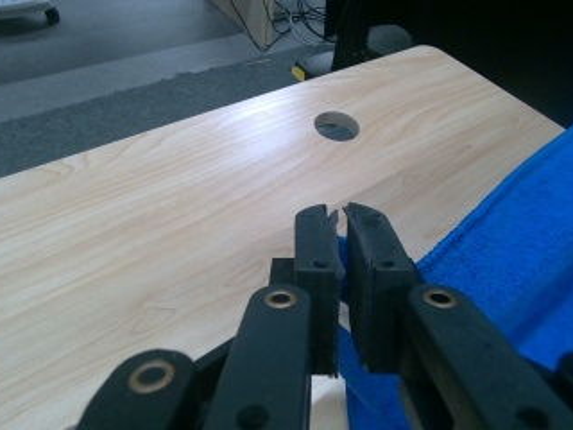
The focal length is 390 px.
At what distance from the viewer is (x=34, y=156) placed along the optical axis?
1135 mm

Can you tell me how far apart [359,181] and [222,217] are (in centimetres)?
13.4

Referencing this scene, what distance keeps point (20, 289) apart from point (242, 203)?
0.568ft

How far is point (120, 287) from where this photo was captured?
0.923ft

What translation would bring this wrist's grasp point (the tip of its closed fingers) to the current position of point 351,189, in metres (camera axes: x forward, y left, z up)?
(0.251, -0.048, 0.031)

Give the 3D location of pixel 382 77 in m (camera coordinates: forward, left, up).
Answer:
(0.488, -0.122, 0.174)

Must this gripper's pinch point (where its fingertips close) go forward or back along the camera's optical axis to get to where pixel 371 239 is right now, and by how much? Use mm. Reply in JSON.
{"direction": "back", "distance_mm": 22}

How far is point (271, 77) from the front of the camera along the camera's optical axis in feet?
4.90

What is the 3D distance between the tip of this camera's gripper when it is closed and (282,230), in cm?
21.5

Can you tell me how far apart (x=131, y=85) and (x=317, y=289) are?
4.890 feet

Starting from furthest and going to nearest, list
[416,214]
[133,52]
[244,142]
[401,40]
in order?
1. [401,40]
2. [133,52]
3. [244,142]
4. [416,214]

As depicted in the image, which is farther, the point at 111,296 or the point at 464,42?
the point at 464,42

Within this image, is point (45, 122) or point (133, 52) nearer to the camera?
point (45, 122)

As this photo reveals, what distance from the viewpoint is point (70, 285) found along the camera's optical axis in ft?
0.91

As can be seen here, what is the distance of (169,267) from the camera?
0.965 ft

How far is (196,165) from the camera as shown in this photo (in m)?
0.36

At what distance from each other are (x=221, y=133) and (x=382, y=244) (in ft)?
1.08

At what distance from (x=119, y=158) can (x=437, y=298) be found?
0.35 metres

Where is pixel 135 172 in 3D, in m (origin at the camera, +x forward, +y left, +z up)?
(0.351, 0.136, 0.038)

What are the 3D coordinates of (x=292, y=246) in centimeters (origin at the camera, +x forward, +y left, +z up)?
(31.6, -0.5, -2.5)

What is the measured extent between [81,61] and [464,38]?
1368 mm

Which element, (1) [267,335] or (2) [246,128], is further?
(2) [246,128]

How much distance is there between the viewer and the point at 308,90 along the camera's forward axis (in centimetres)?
45.6

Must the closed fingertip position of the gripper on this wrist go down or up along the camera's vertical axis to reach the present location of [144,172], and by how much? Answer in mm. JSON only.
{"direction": "up", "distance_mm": 44}

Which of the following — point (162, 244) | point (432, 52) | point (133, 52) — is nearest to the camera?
point (162, 244)

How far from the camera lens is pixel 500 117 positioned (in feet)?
1.51

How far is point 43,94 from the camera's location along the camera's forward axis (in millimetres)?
1309
